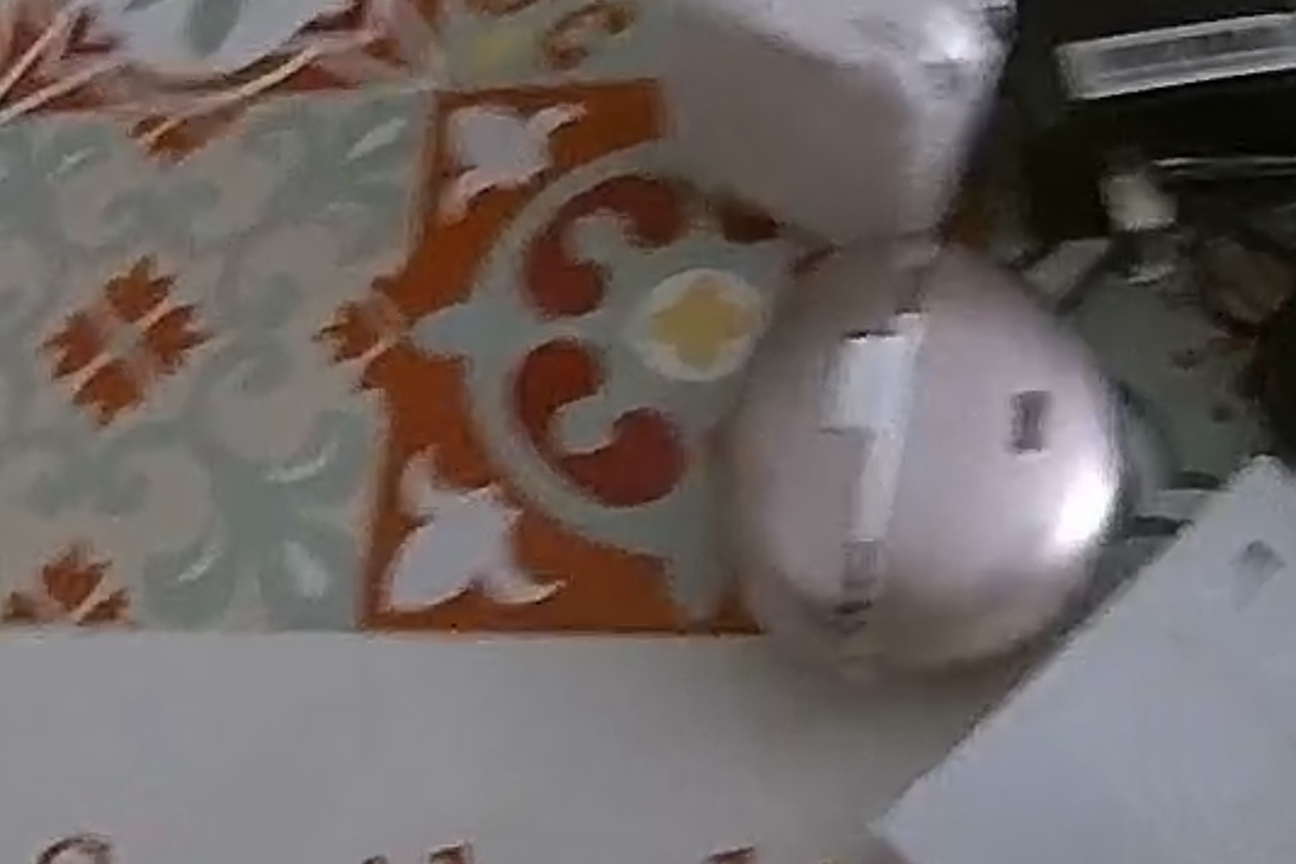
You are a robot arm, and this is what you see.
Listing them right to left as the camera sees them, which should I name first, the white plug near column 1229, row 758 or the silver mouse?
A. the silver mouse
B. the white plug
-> B
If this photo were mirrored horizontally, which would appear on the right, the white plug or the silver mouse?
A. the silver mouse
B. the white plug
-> A
